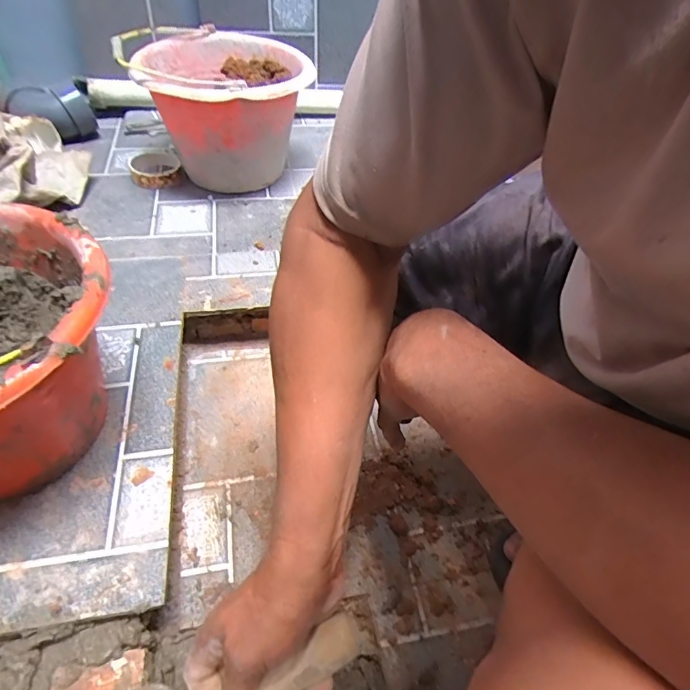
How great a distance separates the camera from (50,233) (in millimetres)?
477

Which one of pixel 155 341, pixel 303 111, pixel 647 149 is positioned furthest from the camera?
pixel 303 111

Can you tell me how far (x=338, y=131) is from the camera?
0.29m

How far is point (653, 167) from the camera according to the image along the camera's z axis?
0.19 meters

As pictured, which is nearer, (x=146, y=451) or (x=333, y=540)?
(x=333, y=540)

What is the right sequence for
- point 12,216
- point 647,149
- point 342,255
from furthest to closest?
point 12,216 → point 342,255 → point 647,149

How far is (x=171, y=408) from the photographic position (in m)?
0.55

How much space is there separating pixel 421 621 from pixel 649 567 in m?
0.39

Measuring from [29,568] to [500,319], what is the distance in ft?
1.74

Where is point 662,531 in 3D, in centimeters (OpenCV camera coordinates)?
(12.1, 7.1, 17.7)

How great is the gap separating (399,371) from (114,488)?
36.2 centimetres

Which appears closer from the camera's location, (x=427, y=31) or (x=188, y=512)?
(x=427, y=31)

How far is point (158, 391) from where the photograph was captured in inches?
22.25

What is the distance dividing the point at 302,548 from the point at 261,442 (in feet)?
1.00

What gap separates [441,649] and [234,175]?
2.527 feet

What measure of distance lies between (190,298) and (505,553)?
0.53 m

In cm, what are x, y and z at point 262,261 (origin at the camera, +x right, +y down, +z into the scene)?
(-13.1, -13.2, 73.5)

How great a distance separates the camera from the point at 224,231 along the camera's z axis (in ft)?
2.57

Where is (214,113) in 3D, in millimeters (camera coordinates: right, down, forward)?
(-204, -363, 725)

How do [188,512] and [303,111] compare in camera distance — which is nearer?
[188,512]

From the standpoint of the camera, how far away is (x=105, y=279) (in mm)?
428

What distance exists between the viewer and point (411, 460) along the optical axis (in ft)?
2.02

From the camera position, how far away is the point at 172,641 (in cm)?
47.7
